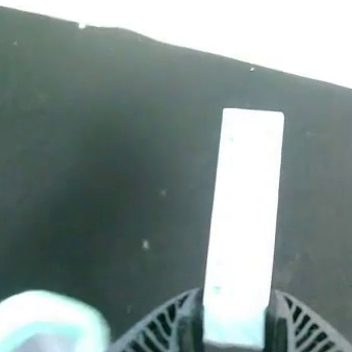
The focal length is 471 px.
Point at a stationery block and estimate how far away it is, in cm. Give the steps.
Pixel: (245, 219)
Endpoints: (231, 344), (255, 110)
Size in the image = sqrt((255 - 231)^2 + (344 - 110)^2) = 235 px
True size: about 7.1 cm
Depth = focal length * true size / size in the image = 471 * 7.1 / 235 = 14.2 cm
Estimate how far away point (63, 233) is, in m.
0.416
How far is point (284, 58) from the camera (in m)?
0.462
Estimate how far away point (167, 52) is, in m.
0.500
